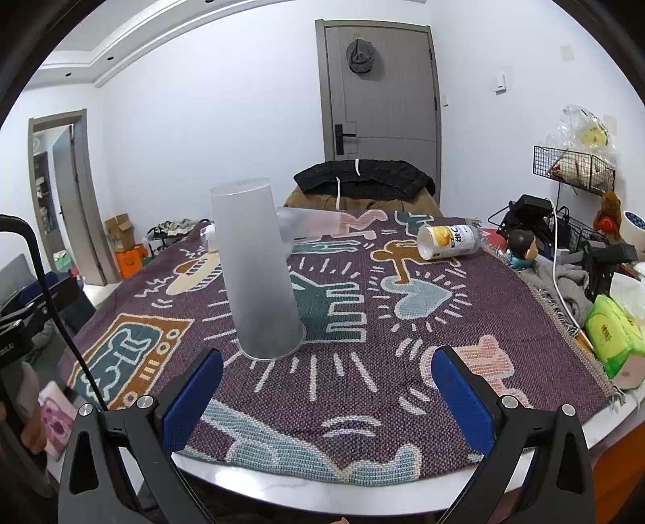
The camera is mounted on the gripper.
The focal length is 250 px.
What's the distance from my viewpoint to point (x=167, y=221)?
1.881m

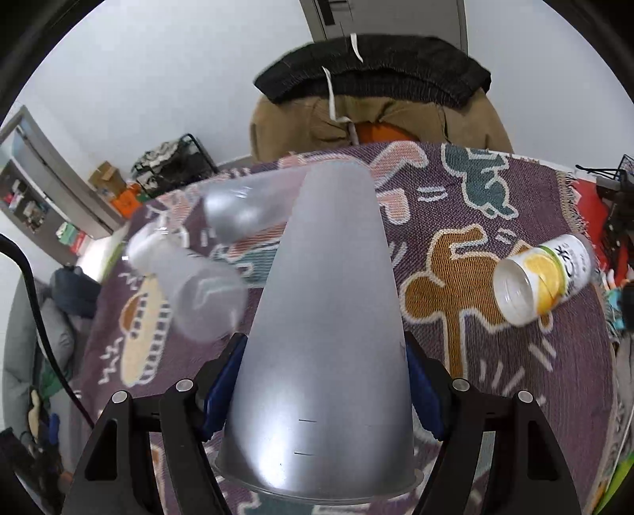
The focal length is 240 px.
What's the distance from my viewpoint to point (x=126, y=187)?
1.753m

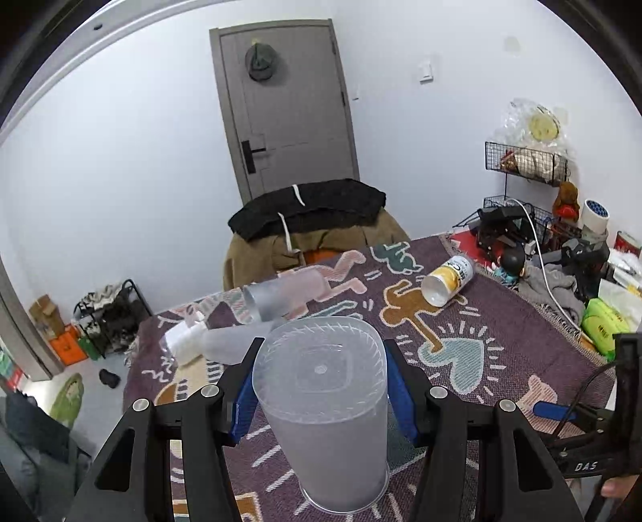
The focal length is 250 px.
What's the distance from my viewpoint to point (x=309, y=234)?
0.759m

